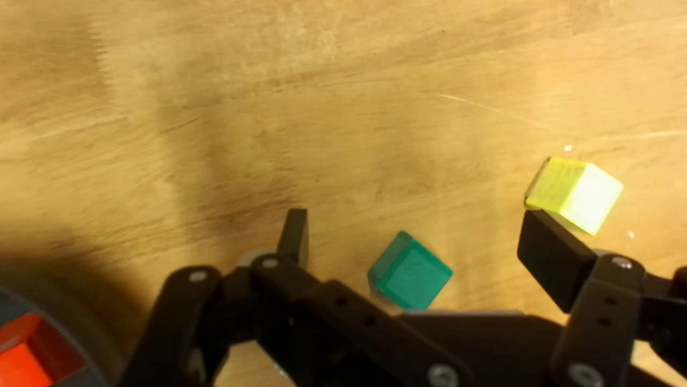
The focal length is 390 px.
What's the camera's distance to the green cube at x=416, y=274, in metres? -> 0.205 metres.
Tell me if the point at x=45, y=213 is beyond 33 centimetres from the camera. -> No.
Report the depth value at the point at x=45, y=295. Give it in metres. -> 0.167 metres.
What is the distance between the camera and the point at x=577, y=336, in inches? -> 3.1 inches.
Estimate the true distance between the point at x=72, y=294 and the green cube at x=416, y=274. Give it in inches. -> 7.1 inches.
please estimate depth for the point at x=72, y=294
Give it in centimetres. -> 20.6 centimetres.
